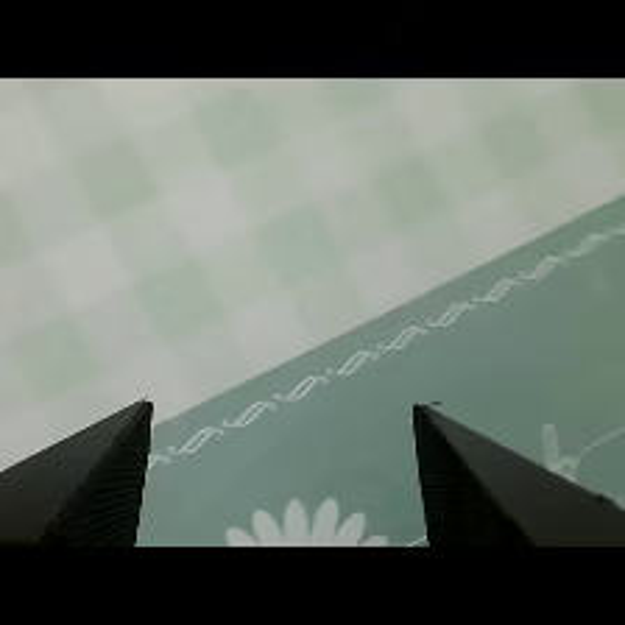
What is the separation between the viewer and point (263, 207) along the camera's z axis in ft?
1.295

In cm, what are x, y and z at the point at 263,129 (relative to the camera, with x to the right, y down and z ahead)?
(-1.6, -11.5, 39.6)

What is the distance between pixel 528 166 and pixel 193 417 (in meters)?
0.262

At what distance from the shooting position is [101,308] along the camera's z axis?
1.237 ft

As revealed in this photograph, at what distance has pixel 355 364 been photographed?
0.402m

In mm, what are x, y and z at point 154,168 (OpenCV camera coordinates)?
(-78, -89, 383)

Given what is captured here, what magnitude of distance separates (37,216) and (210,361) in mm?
125

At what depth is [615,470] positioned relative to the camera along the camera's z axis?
429 millimetres

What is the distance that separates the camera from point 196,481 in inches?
15.20

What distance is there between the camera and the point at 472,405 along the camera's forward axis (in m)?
0.414

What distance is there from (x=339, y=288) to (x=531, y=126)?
16.7cm

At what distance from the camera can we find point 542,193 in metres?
0.429

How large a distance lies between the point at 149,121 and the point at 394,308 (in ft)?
0.593

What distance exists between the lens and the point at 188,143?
38.7cm

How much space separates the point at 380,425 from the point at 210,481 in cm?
10.6

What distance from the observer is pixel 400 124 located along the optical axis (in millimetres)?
413

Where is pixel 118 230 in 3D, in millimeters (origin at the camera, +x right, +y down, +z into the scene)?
(-98, -53, 379)

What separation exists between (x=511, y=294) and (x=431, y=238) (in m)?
0.063
